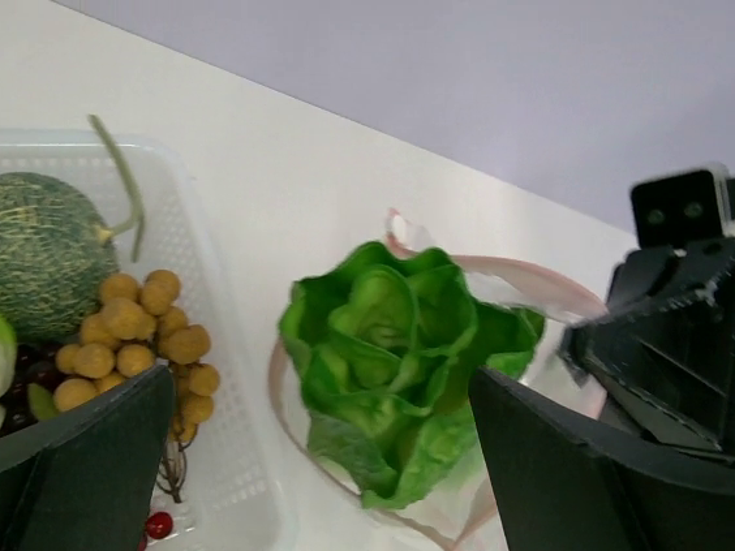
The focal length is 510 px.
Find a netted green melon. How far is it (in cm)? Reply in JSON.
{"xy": [30, 241], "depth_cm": 31.7}
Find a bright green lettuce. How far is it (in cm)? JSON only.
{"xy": [386, 335], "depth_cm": 22.0}
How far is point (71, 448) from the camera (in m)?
0.090
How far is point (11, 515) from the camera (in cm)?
7.3
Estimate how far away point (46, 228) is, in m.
0.323
